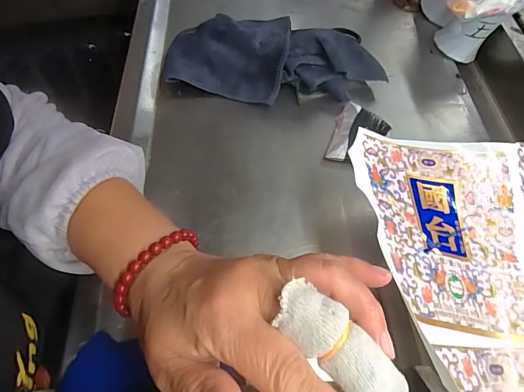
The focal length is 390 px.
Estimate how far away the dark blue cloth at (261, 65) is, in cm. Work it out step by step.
Opposite edges: (163, 62), (385, 72)
Real size ≈ 26.7 cm
Size in pixels = √((385 − 163)² + (72 − 62)²) = 222 px
Distance from the camera = focal length × real size / size in pixels = 390 × 26.7 / 222 = 46.9 cm
